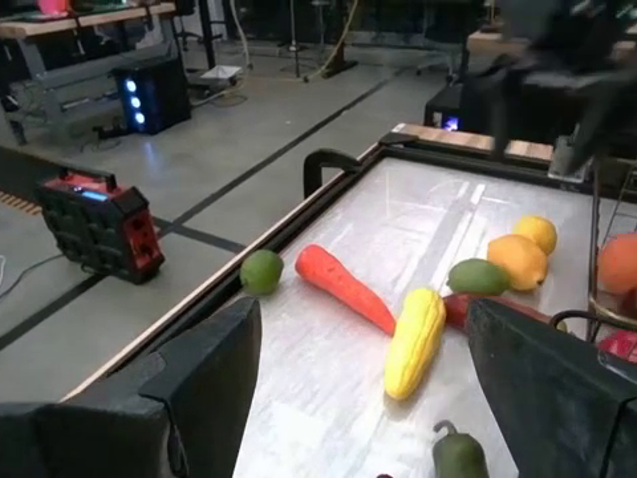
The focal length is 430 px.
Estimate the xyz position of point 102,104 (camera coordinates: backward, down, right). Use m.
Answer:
(-3.105, -0.971, -1.554)

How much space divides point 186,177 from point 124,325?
4.055 ft

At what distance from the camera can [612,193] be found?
2.059ft

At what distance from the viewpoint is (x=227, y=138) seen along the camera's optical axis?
311.8cm

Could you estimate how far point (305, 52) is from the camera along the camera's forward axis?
5.085 m

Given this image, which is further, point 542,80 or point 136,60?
point 136,60

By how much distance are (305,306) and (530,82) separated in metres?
0.310

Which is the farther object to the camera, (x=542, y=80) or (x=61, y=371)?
(x=61, y=371)

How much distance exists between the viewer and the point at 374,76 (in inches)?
172.14

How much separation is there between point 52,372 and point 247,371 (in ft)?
5.467

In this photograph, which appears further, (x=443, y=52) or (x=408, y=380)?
(x=443, y=52)

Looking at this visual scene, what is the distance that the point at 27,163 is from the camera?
2.853 m

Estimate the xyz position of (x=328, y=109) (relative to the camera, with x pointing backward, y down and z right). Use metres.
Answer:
(-3.567, -1.071, 0.083)

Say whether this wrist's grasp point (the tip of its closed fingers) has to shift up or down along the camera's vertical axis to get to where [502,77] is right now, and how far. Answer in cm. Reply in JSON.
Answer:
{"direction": "up", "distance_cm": 16.7}

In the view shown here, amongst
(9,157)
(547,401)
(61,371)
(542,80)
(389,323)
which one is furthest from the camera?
(9,157)

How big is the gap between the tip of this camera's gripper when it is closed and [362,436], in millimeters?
273

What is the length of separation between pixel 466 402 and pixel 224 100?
389.5 centimetres

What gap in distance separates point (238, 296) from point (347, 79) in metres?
4.187

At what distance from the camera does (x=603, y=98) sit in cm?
32.2

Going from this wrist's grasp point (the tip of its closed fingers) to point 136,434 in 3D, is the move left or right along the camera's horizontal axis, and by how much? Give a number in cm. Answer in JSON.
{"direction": "left", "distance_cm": 3.3}

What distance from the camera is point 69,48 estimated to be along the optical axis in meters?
2.881

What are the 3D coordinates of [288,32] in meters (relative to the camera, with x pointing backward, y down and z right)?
(-4.953, -2.375, -0.343)

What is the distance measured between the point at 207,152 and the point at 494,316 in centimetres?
302.5

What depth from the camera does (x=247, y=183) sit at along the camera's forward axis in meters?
2.526

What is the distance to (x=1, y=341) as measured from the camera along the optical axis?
157.3cm

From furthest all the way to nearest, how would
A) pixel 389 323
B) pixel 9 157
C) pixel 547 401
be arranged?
1. pixel 9 157
2. pixel 389 323
3. pixel 547 401

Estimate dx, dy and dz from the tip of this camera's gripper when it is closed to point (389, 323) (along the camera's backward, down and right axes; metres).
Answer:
(-0.325, 0.065, 0.061)
